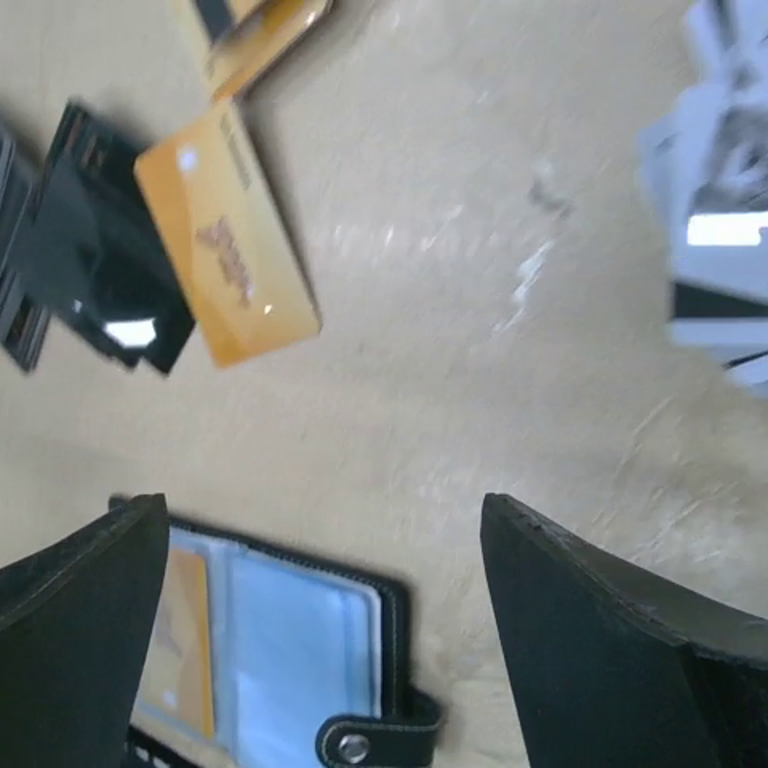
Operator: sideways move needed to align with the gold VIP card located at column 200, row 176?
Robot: left 4.4 centimetres
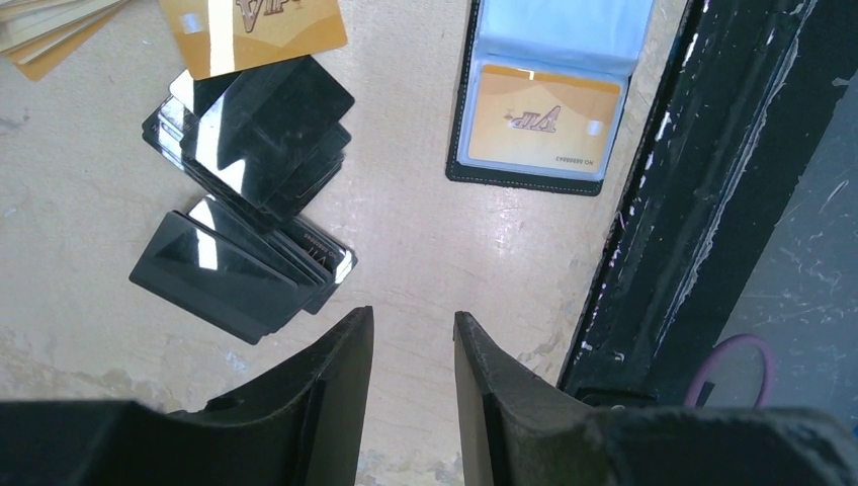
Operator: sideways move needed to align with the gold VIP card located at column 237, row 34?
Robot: left 9.6 centimetres
